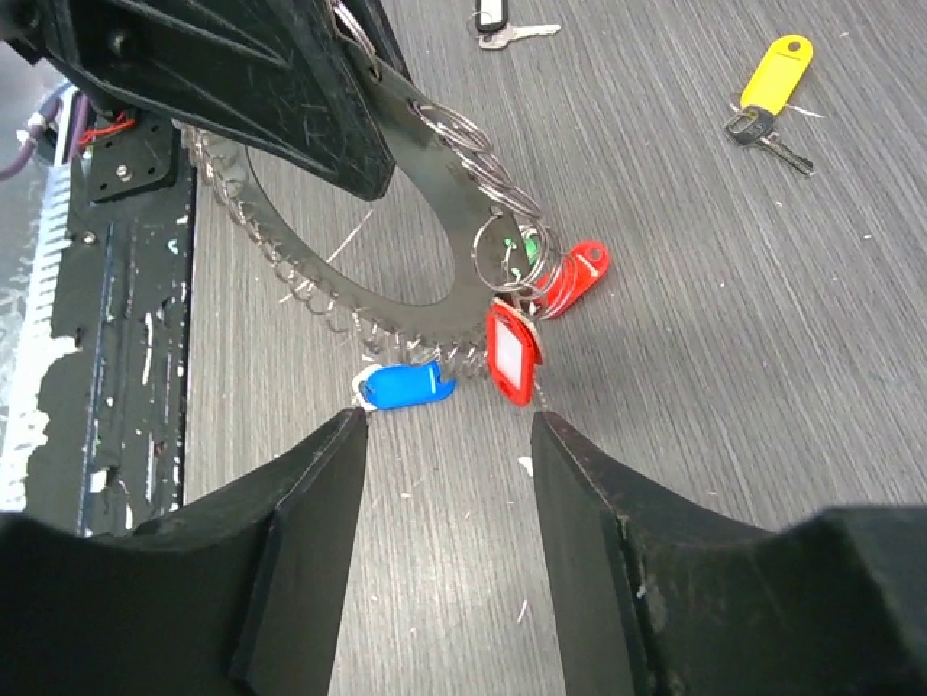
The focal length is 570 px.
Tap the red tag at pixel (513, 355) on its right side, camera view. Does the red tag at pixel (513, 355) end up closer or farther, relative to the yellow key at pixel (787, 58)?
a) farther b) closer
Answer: a) farther
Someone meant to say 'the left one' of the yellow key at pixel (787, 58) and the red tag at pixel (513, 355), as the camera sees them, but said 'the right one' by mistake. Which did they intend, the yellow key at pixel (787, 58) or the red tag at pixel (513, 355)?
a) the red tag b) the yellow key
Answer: a) the red tag
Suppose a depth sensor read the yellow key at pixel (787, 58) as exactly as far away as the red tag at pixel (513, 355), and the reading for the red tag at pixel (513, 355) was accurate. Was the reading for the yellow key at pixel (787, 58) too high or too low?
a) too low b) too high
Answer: a) too low
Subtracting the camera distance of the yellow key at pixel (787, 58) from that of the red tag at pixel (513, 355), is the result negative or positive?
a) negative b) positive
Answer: a) negative
